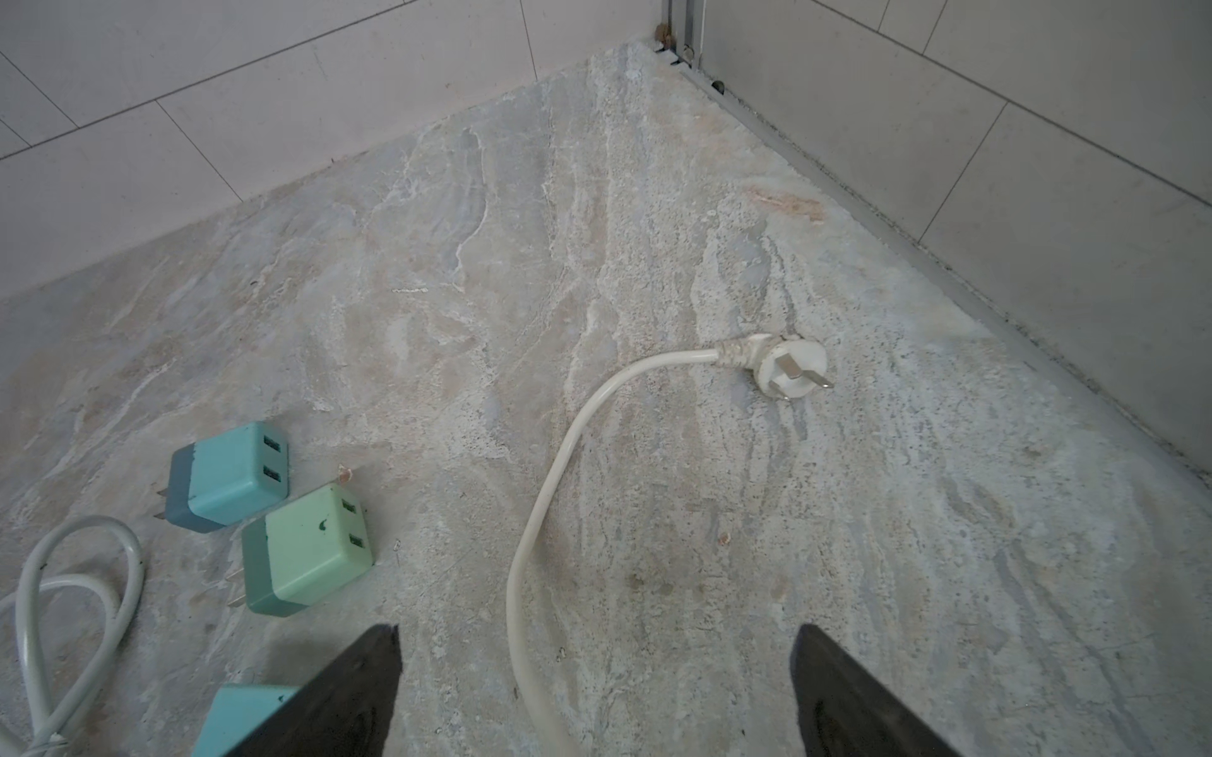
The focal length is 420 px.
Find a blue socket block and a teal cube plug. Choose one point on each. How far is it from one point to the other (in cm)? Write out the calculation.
Blue socket block: at (229, 471), depth ≈ 21.6 cm
Teal cube plug: at (305, 547), depth ≈ 19.1 cm
Gap in the image plane ≈ 6.2 cm
Depth gap = 21.6 − 19.1 = 2.5 cm
Total distance = √(gap in the image plane² + depth gap²) = √(6.2² + 2.5²) = 6.7 cm
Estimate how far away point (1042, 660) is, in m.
0.156
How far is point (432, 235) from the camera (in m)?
0.322
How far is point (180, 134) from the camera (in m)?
0.360
